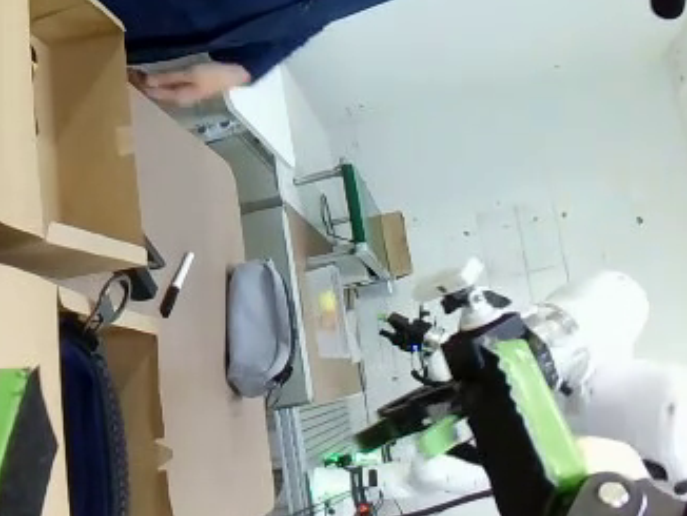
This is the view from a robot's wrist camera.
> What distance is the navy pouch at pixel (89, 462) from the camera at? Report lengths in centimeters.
51.6
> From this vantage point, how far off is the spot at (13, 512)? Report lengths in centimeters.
10.5
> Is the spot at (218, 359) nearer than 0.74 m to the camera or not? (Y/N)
N
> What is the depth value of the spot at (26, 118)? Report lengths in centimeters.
48.6
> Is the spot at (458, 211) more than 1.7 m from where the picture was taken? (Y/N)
Y
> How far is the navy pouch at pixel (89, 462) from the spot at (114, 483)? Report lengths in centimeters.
2.4
